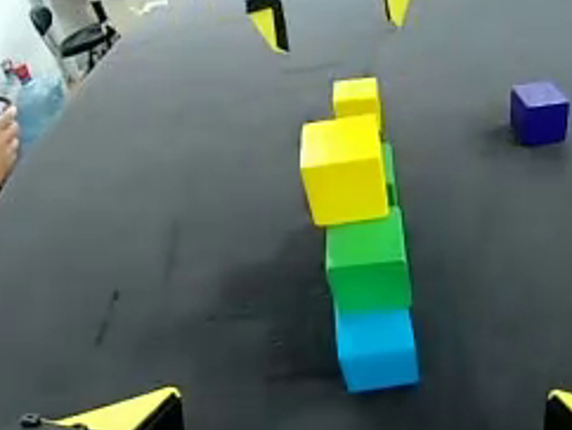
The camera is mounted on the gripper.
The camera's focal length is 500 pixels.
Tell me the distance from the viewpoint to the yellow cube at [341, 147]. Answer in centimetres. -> ~18.6 cm
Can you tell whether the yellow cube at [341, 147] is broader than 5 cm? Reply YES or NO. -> NO
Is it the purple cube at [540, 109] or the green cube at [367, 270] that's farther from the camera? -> the purple cube
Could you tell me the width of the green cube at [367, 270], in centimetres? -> ~3.0 cm
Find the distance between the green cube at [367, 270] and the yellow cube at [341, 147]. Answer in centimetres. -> ~4.7 cm
